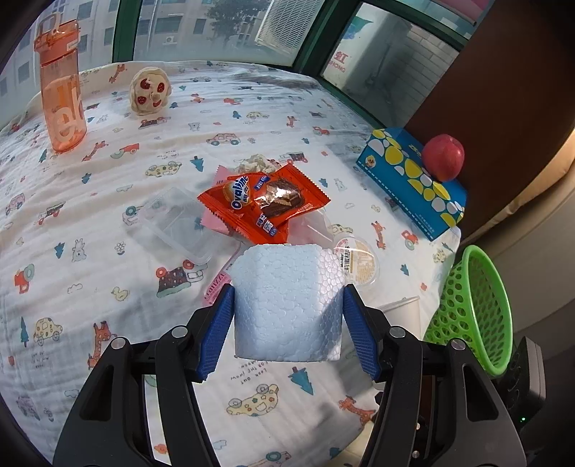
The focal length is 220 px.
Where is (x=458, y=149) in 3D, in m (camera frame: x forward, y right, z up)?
(0.282, 0.293, 0.143)

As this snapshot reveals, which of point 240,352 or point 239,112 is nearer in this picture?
point 240,352

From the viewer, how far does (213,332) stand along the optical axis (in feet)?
0.266

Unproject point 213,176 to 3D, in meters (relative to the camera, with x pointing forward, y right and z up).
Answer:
(0.273, -0.100, 0.074)

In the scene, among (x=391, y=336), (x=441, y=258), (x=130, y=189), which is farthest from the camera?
(x=441, y=258)

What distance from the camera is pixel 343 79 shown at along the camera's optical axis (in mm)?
828

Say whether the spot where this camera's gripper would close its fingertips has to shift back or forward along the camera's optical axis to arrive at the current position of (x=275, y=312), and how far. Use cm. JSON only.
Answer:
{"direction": "back", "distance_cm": 2.9}

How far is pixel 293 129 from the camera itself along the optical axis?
0.409m

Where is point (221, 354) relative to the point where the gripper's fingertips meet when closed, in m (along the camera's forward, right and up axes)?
(0.036, -0.059, -0.072)

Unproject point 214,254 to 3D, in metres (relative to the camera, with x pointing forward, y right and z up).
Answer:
(0.217, -0.076, -0.023)

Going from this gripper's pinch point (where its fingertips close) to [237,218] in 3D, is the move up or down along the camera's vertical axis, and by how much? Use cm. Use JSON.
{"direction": "up", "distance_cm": 4.6}

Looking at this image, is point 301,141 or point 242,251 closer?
point 242,251

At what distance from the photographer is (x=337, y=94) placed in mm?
659

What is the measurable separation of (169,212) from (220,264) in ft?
0.280

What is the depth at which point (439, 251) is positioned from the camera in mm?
355

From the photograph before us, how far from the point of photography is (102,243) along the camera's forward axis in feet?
0.564

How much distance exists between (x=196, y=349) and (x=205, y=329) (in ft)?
0.036

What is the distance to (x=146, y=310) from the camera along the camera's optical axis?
16.1 centimetres

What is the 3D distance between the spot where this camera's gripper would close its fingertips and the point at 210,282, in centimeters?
10.3

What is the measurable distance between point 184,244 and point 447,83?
1.921ft

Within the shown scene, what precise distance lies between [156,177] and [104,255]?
0.392 feet

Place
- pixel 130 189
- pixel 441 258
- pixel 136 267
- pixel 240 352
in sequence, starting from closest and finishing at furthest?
pixel 240 352 < pixel 136 267 < pixel 130 189 < pixel 441 258

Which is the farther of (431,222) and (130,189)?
(431,222)

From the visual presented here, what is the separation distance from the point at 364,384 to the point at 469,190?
1.527 feet

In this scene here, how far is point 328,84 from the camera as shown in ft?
2.211

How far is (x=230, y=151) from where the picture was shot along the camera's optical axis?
12.20 inches

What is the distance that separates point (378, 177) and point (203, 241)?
1.100ft
